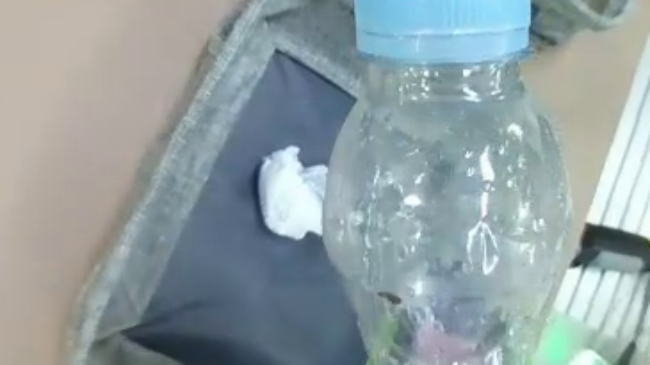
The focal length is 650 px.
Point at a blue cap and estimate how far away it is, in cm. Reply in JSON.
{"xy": [424, 8], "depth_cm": 9.8}
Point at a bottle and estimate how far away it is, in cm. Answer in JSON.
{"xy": [447, 186], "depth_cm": 10.0}
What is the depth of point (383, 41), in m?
0.102
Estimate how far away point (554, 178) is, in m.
0.108
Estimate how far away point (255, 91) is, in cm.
40.2
